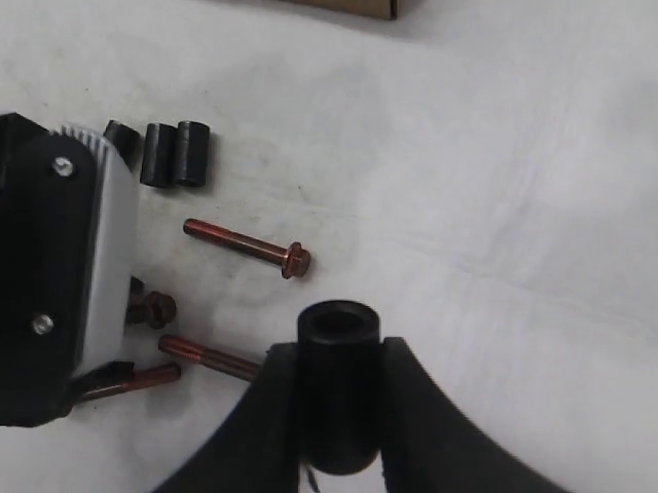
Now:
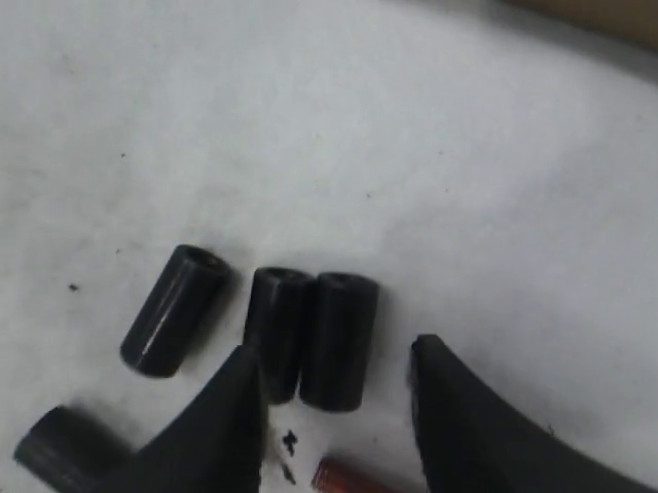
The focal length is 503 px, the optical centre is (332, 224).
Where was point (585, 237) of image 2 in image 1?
[324, 73]
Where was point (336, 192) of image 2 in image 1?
[202, 71]
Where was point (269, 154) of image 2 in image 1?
[168, 57]
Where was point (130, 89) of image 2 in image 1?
[99, 37]
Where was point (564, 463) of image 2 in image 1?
on the gripper
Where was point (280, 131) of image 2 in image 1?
[173, 45]
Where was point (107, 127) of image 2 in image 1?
[88, 57]
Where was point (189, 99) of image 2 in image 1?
[128, 37]
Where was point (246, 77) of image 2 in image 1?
[155, 22]
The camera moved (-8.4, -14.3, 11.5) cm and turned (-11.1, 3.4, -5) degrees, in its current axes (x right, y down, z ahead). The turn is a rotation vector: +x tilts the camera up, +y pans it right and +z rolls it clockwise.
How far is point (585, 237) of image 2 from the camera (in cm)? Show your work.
Same point in image 1: (324, 73)
Lens distortion: small
With the camera's turn undone = (324, 73) rotated by (11.1, -3.4, 5) degrees = (311, -43)
Disparity in y = -43 − 237 = -280 px
Pixels from centre = -43 − 224 = -267 px
Depth = (focal length × move down − pixels from centre × move ahead) / disparity = (503 × (-14.3) − (-267) × 11.5) / (-280) = (-7192.9 − (-3070.5)) / (-280) = -4122.4 / (-280) = 14.7 cm
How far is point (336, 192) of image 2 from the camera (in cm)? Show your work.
Same point in image 1: (202, 71)
Lens distortion: small
With the camera's turn undone = (202, 71) rotated by (11.1, -3.4, 5) degrees = (177, -61)
Disparity in y = -61 − 192 = -253 px
Pixels from centre = -61 − 224 = -285 px
Depth = (focal length × move down − pixels from centre × move ahead) / disparity = (503 × (-14.3) − (-285) × 11.5) / (-253) = (-7192.9 − (-3277.5)) / (-253) = -3915.4 / (-253) = 15.5 cm
